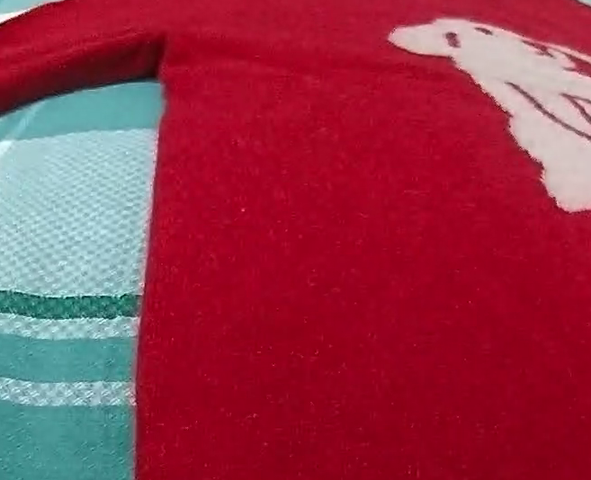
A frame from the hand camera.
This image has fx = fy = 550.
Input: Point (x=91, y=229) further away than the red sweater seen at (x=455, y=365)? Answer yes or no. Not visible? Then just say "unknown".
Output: yes
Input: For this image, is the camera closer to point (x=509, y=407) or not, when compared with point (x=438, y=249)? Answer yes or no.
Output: yes
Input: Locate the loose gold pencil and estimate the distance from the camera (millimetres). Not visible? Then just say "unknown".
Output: unknown
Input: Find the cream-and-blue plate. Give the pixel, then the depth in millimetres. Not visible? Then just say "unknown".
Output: unknown
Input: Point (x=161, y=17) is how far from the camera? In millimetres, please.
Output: 259 millimeters
